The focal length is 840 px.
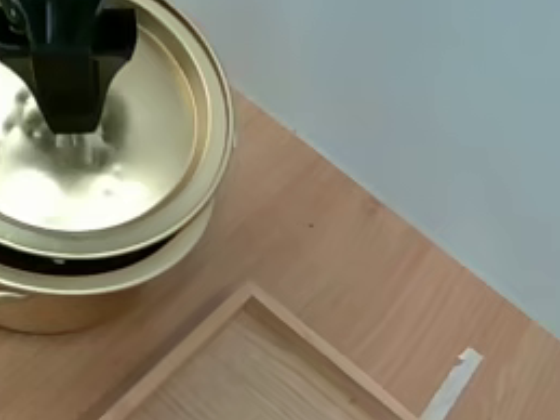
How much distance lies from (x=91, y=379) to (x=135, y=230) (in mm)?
88

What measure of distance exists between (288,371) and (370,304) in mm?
87

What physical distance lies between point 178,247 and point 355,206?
198 millimetres

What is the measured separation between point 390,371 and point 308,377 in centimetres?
6.1

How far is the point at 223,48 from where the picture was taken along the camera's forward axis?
1.956ft

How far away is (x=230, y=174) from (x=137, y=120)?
0.434 feet

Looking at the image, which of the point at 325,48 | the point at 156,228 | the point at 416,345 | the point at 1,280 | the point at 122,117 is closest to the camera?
the point at 1,280

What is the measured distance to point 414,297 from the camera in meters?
0.537

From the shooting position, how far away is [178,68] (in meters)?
0.442

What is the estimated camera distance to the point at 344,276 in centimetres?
52.7

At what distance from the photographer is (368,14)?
522mm

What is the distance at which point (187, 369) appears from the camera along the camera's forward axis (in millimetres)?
434

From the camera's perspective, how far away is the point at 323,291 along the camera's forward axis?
51.3 cm

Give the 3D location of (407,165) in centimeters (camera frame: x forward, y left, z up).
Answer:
(55.9, -8.3, 2.8)

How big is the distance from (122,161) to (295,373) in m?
0.148

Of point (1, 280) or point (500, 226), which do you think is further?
point (500, 226)

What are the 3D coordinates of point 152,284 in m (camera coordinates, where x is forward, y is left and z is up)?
(0.472, 0.072, -0.042)

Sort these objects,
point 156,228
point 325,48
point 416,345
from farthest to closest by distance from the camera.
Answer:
point 325,48
point 416,345
point 156,228

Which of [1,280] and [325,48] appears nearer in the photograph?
[1,280]

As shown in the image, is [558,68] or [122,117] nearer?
[122,117]

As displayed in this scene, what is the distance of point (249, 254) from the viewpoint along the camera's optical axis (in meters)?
0.512

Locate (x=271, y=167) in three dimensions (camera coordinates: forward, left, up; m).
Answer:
(0.567, 0.006, 0.027)

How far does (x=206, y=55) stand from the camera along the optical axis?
0.444 m
